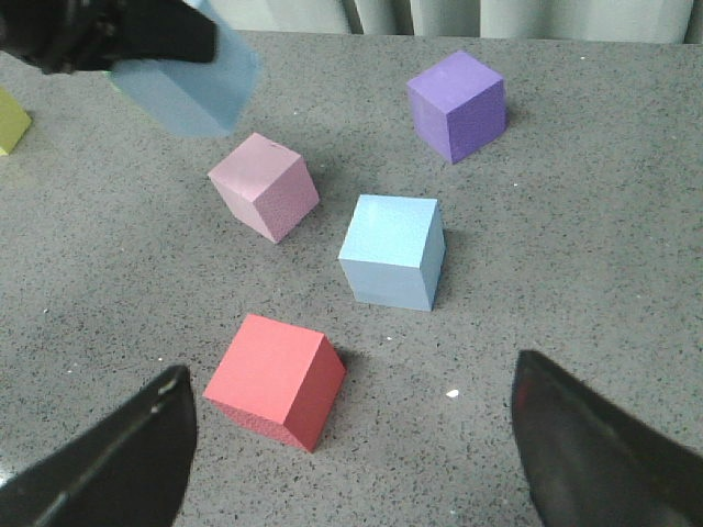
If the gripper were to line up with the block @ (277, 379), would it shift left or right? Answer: Left.
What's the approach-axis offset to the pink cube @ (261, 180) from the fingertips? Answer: 33.9 cm.
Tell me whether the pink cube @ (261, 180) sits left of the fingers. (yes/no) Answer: Yes.
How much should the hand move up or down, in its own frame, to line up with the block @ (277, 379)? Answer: 12.1 cm down.
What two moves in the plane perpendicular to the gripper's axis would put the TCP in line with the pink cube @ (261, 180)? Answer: 7.7 cm left and 3.1 cm down.
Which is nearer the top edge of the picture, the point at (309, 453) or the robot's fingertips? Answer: The robot's fingertips.
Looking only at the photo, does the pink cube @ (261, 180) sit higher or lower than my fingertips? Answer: Higher.
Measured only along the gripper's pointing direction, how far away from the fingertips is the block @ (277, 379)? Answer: 18.7 cm.
